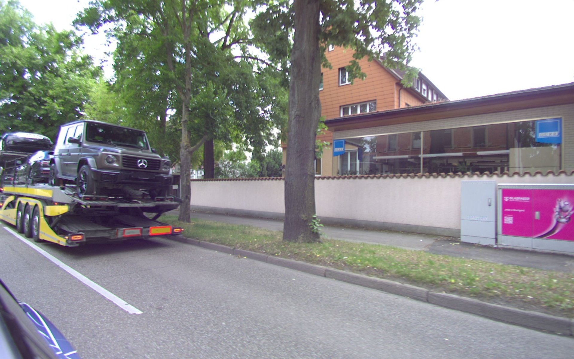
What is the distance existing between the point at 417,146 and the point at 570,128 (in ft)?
28.5

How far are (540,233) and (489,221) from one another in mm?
983

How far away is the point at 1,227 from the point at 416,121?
622 inches

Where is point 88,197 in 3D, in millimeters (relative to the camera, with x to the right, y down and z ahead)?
(-4323, 405, 6640)

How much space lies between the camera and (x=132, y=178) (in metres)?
5.94

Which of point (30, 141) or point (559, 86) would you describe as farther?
point (30, 141)

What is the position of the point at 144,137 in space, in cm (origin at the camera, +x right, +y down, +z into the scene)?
(-400, -116, 864)

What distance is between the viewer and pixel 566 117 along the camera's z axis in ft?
28.0

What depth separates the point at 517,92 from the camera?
881cm

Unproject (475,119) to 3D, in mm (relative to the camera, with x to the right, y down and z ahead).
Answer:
(6458, -1907, 10004)

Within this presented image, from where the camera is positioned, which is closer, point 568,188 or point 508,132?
point 568,188

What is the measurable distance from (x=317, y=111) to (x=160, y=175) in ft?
12.3

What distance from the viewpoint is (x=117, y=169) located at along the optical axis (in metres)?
5.93

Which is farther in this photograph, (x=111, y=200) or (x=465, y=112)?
(x=465, y=112)

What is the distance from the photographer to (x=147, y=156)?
630 centimetres

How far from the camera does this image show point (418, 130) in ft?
36.5

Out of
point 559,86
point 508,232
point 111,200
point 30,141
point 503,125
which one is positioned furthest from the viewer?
point 30,141

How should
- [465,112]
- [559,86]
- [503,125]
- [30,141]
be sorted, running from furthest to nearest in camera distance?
[30,141] → [503,125] → [465,112] → [559,86]

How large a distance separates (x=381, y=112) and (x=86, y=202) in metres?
10.1

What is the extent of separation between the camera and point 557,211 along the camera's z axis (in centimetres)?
657

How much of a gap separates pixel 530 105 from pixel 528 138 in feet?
19.8

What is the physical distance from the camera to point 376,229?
9828 millimetres

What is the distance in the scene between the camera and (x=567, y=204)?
6.47 meters
